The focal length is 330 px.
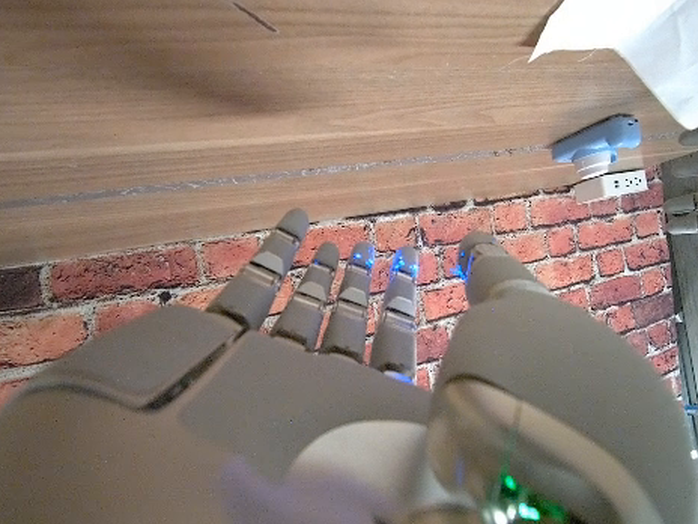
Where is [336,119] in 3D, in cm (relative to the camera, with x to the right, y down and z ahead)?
(-0.8, -9.3, 24.4)

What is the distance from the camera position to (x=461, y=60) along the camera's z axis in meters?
0.200

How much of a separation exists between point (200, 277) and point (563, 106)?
51.9 cm

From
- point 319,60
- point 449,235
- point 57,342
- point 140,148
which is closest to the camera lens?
point 319,60

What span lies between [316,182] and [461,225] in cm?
40.4

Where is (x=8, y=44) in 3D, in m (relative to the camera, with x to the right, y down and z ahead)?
(-0.129, -0.076, 0.140)

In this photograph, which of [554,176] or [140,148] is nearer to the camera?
[140,148]

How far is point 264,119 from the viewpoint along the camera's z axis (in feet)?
0.742

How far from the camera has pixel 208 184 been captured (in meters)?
0.321

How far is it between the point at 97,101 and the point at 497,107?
0.271 m

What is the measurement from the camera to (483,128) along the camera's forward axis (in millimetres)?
313

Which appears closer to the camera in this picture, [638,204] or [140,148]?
[140,148]

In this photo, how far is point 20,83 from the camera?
16.1 cm

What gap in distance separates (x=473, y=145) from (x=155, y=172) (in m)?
0.300

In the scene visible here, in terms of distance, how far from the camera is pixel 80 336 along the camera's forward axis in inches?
19.74

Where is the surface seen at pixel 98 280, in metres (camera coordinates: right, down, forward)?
(-0.363, 0.027, 0.514)

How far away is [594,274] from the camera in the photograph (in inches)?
30.54

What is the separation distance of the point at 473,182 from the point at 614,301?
0.562m

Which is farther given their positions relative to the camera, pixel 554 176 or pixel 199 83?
pixel 554 176

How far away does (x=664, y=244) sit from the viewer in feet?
2.811

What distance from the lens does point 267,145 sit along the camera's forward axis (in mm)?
265

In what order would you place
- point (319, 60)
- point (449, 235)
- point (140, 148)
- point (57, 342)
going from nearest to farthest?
point (319, 60)
point (140, 148)
point (57, 342)
point (449, 235)

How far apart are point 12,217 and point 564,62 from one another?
45.7 centimetres
